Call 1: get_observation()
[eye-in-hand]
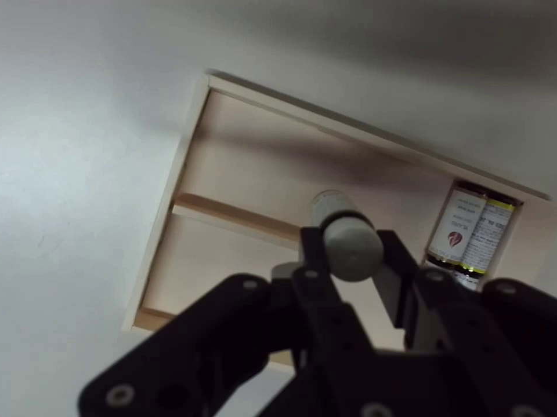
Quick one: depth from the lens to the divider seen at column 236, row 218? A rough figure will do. Approximately 307 mm
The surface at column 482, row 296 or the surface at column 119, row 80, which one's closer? The surface at column 482, row 296
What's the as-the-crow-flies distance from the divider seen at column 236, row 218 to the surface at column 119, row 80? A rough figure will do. Approximately 121 mm
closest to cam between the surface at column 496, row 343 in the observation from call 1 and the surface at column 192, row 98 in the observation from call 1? The surface at column 496, row 343 in the observation from call 1
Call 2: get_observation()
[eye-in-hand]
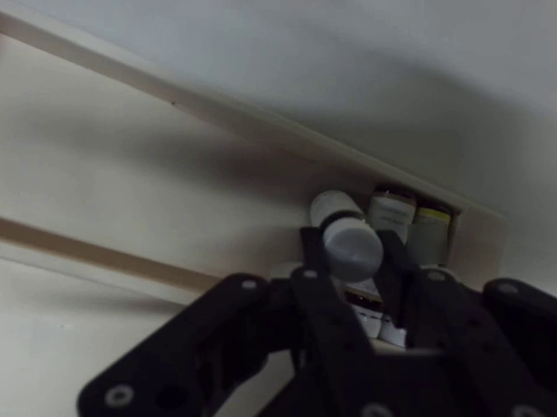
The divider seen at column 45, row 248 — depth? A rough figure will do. Approximately 176 mm
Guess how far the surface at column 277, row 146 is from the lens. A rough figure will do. Approximately 216 mm
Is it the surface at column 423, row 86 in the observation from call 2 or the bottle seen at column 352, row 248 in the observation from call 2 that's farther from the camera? The surface at column 423, row 86 in the observation from call 2
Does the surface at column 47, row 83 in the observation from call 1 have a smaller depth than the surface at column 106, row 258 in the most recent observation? No
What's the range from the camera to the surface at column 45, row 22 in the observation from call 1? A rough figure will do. Approximately 265 mm
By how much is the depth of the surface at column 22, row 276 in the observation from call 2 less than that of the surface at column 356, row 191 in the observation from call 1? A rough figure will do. 143 mm
